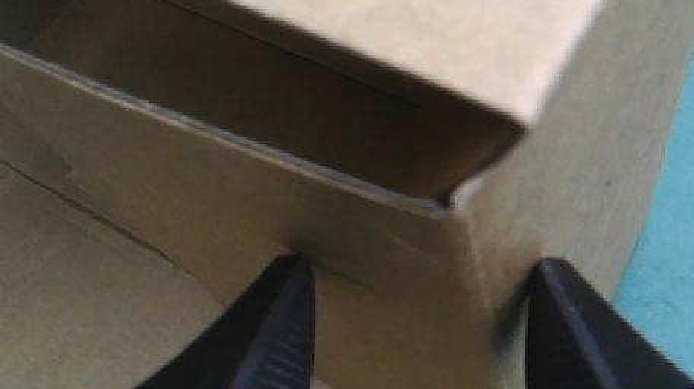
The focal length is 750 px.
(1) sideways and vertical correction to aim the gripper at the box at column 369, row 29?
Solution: 0.6 centimetres to the left; 5.2 centimetres up
